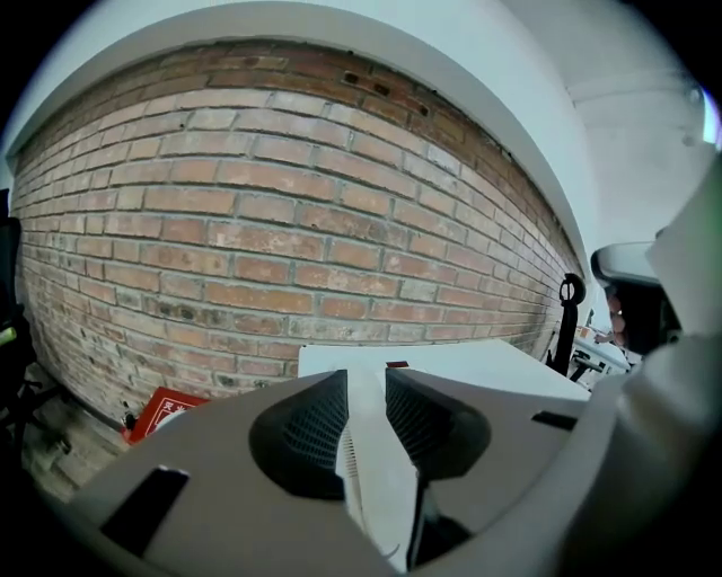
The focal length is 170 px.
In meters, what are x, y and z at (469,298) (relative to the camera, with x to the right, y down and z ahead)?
(0.340, 0.034, 0.491)

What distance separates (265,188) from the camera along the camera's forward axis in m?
0.263

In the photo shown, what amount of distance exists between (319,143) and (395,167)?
0.540ft

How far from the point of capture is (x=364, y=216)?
33.3cm

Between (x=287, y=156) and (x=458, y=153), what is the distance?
0.428 m

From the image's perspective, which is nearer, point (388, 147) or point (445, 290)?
point (388, 147)

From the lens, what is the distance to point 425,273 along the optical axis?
1.358ft

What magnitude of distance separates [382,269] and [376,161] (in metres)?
0.235

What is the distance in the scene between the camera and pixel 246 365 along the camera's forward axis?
1.083 ft

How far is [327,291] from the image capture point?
1.148ft

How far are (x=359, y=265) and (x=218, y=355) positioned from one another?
0.384m

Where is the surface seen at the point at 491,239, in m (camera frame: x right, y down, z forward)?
(0.413, -0.155, 0.463)

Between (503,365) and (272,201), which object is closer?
(272,201)

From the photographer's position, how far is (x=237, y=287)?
29.0 cm

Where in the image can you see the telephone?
(372, 472)

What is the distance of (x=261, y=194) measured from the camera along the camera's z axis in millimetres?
263

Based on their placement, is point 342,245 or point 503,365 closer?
point 342,245

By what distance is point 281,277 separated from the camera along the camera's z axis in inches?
12.36
